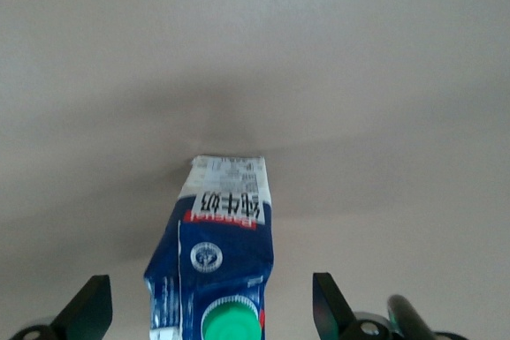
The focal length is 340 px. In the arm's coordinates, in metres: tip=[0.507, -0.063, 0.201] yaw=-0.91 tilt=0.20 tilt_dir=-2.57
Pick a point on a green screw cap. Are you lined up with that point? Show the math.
Green screw cap: at (232, 335)
Going straight down, the gripper lands at: (216, 236)
Offset right in the picture: about 0.009 m
Offset up in the picture: about -0.036 m
Picture right, in the arm's axes = (cos(yaw), sin(yaw)) = (cos(-0.91), sin(-0.91)) = (0.614, -0.790)
Picture up, in the arm's axes = (-sin(yaw), cos(yaw)) = (0.790, 0.614)
Move = offset right * picture right + offset up * picture up = 0.009 * (0.614, -0.790) + (-0.036) * (0.790, 0.614) = (-0.023, -0.029) m
Target = tip + move = (0.507, -0.063) + (-0.023, -0.029) = (0.484, -0.092) m
Length of the move = sqrt((-0.023)^2 + (-0.029)^2) = 0.037 m
Lined up (within 0.02 m)? 0.037 >= 0.02, so no
